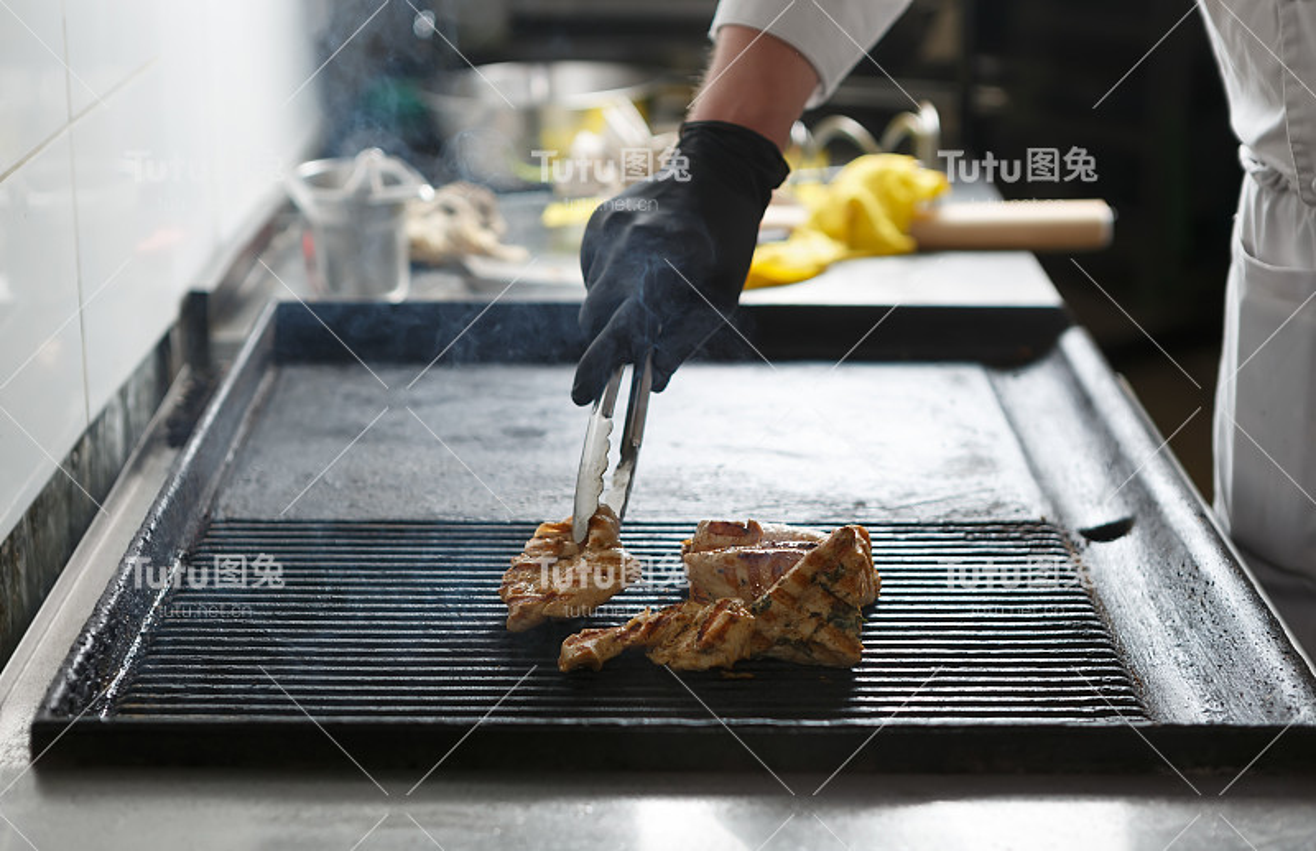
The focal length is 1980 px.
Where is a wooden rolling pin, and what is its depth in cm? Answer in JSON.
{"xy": [992, 226], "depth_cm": 175.5}
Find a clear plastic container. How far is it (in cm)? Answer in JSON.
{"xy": [359, 223], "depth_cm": 159.0}
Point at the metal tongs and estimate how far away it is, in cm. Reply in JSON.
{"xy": [602, 446], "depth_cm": 117.6}
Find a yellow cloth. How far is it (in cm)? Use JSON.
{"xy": [849, 219], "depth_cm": 173.4}
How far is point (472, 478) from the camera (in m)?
1.32
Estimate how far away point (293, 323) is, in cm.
148.9
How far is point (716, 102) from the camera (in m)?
1.34
